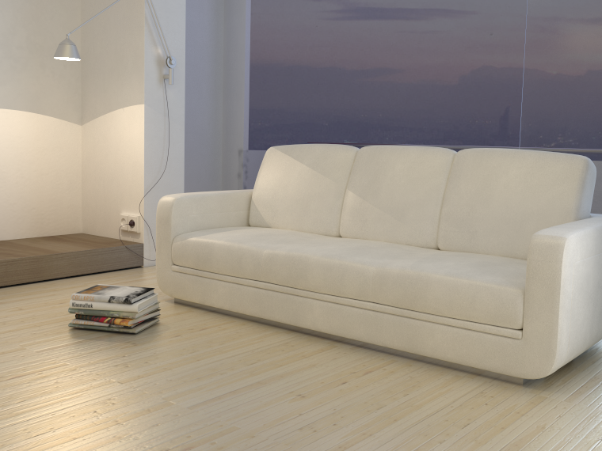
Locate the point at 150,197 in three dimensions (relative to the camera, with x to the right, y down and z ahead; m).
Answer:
(-1.01, -0.19, 4.74)

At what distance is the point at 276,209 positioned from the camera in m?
3.93

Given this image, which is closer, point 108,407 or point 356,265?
point 108,407

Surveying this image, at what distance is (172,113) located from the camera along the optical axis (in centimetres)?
481

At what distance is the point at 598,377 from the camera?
2652mm

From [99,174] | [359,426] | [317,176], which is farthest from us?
[99,174]

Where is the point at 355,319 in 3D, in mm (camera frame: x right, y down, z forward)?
(229, 395, 2965)

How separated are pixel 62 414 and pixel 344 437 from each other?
87 centimetres

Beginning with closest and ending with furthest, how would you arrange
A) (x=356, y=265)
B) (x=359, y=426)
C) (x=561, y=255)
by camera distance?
1. (x=359, y=426)
2. (x=561, y=255)
3. (x=356, y=265)

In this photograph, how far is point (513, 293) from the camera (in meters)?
2.52

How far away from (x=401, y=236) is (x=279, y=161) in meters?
0.96

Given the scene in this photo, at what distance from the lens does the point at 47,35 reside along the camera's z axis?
189 inches

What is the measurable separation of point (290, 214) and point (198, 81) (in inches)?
158

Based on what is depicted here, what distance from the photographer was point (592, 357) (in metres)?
2.91

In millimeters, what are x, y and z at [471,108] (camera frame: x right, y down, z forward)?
(2686, -1839, 10965)

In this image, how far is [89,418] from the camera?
217 cm

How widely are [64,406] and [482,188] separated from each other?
1.99 m

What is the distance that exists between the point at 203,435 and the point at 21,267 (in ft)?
7.97

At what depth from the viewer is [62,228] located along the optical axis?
5.04 metres

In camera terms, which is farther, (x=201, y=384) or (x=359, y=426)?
(x=201, y=384)

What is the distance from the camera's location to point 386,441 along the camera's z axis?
204 cm

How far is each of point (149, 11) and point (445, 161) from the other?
92.1 inches
